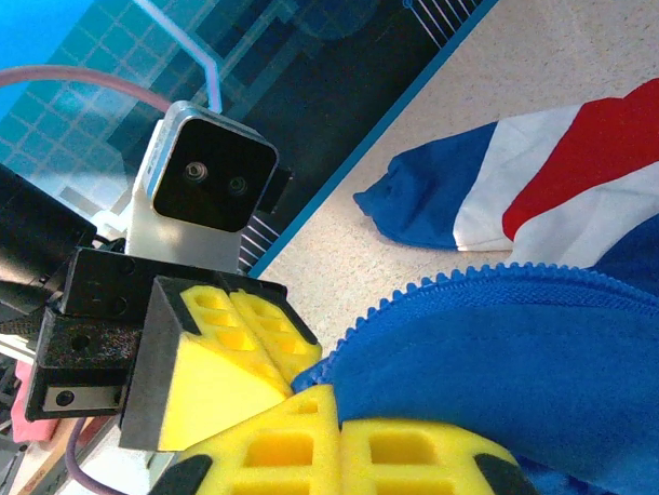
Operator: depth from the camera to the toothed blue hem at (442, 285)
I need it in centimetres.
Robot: 8.8 centimetres
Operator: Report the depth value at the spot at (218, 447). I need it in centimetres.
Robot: 6.6 centimetres
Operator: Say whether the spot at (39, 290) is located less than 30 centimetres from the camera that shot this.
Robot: Yep
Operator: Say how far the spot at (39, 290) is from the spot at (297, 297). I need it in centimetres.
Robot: 37.3 centimetres
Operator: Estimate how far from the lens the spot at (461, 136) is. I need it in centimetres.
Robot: 46.9 centimetres
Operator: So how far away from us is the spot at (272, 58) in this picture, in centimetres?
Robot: 64.8 centimetres
